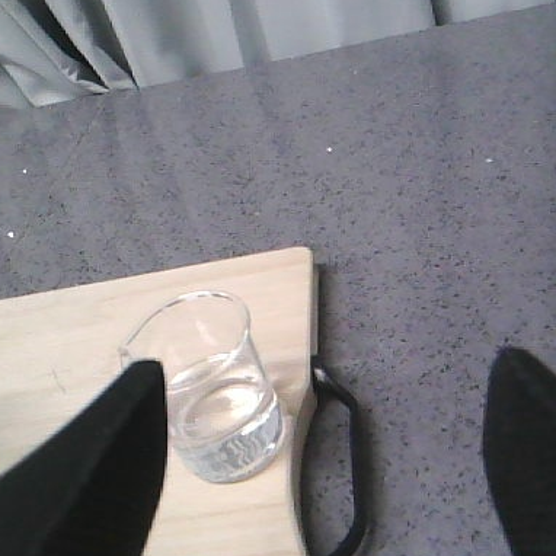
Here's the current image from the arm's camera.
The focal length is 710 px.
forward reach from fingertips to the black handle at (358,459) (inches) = 5.2
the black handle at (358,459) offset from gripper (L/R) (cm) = right 1.2
